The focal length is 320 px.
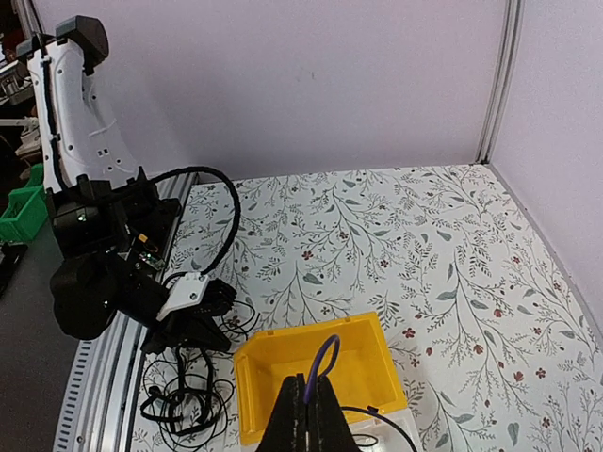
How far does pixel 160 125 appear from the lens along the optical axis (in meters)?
0.662

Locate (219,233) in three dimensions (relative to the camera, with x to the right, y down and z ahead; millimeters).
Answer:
(-155, 17, 582)

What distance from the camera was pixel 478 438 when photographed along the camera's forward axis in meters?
0.290

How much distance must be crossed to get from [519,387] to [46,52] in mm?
721

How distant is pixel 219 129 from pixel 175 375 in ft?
1.688

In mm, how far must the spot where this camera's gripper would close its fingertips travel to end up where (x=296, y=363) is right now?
323

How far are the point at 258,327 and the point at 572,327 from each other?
0.499 metres

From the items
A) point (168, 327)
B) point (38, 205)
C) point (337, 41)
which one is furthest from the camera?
point (38, 205)

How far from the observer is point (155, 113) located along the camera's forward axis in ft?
2.100

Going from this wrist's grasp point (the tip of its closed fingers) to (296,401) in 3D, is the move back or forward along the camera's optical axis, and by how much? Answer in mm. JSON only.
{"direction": "back", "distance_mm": 17}

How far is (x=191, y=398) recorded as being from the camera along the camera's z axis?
36.1 centimetres

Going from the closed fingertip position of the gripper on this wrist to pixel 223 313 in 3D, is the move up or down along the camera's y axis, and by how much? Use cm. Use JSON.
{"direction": "down", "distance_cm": 3.8}

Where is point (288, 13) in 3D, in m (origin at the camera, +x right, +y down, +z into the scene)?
(-0.026, -0.396, 0.516)

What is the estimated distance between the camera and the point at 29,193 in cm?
62.7

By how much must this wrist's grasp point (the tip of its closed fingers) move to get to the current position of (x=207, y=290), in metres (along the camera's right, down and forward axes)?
(-0.098, 0.016, 0.221)

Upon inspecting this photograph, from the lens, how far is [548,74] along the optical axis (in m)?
0.445

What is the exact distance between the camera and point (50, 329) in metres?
0.430

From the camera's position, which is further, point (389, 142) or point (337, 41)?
point (389, 142)

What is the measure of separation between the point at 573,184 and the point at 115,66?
936 millimetres

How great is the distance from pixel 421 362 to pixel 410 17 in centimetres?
60.9

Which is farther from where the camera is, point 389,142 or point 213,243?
point 389,142

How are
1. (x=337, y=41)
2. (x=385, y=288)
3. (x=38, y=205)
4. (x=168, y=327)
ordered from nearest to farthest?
(x=168, y=327) → (x=385, y=288) → (x=337, y=41) → (x=38, y=205)

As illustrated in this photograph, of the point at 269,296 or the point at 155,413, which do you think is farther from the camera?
the point at 269,296

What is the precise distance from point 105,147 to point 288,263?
34.1cm

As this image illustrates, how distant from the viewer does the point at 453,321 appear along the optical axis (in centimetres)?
41.6

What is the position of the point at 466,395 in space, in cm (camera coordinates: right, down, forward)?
(21.0, 22.0, 33.3)

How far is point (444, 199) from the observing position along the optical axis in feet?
2.000
